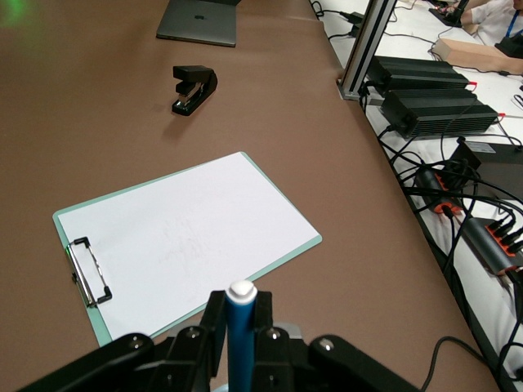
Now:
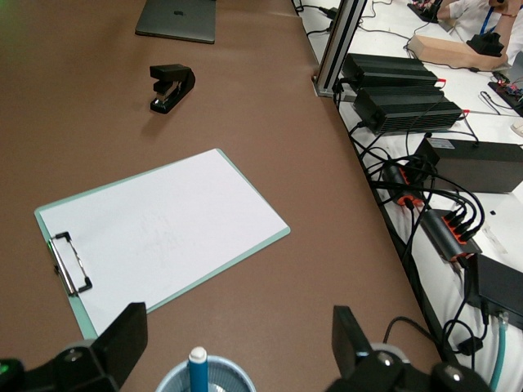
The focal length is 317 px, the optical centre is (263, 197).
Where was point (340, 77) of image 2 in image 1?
[365, 80]
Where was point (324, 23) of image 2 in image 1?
[346, 27]
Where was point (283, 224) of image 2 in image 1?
[315, 232]
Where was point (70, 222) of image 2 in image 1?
[90, 227]
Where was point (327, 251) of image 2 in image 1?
[362, 261]
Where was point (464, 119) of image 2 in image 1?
[498, 123]
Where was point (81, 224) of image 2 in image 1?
[101, 229]
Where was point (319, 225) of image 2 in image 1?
[352, 234]
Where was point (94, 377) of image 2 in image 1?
on the gripper
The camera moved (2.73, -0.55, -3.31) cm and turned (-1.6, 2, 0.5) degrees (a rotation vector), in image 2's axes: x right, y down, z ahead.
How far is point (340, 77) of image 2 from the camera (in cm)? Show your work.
Same point in image 1: (365, 80)
Lens distortion: small
With the camera's turn undone = (365, 80) rotated by (1.6, -2, -0.5) degrees = (353, 70)
Shift in x = 353 - 340 = 13 px
Pixels from centre = 353 - 263 = 90 px
Depth = (focal length · move right - pixels from centre · move ahead) / shift = (317 · 2.73 - 90 · (-3.31)) / 13 = (865.41 - (-297.9)) / 13 = 1163.31 / 13 = 89.5 cm
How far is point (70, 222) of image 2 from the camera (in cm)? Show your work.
Same point in image 1: (90, 227)
Lens distortion: small
With the camera's turn undone = (90, 227) rotated by (1.6, -2, -0.5) degrees = (76, 220)
Shift in x = 76 - 70 = 6 px, too small to triangulate
Estimated depth ≈ 44.2 cm
